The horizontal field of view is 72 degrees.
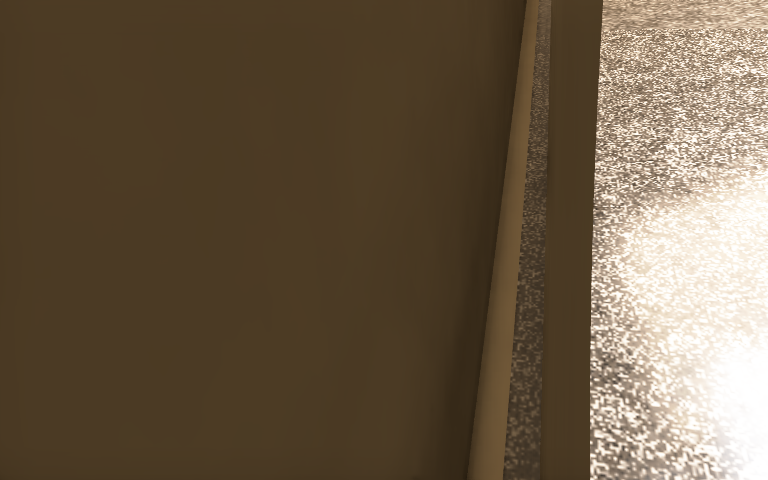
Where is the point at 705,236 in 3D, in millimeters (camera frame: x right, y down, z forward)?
(633, -7, 1042)

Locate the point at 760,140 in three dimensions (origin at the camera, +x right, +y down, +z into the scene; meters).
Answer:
(0.886, -0.234, 1.247)

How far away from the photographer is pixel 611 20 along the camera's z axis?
195.0cm

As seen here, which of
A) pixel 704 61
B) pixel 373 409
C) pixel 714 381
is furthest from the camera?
pixel 704 61

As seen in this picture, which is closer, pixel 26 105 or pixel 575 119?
pixel 575 119

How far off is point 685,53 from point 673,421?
52.07 inches

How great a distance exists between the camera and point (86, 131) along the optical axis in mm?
118

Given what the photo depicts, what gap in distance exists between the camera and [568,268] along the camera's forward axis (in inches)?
1.43

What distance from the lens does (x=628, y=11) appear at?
1.99m

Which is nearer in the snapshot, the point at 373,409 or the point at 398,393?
the point at 373,409

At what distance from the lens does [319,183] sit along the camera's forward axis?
0.24 m

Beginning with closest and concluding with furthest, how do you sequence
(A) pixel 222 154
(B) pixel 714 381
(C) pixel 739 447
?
(A) pixel 222 154 < (C) pixel 739 447 < (B) pixel 714 381

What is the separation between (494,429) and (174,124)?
0.77 m

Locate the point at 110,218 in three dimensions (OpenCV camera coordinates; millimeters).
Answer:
(-65, -5, 125)

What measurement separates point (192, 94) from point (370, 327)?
195 millimetres

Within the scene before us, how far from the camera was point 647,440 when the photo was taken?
2.488 feet

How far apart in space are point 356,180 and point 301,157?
0.223 feet

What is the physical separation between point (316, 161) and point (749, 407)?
822 mm

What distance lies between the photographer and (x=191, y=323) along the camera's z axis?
0.509 ft

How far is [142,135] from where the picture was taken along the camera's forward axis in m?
0.14

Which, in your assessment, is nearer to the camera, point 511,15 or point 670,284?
point 670,284

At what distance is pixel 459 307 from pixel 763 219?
2.557 feet

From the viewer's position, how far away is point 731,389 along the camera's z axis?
0.80 m
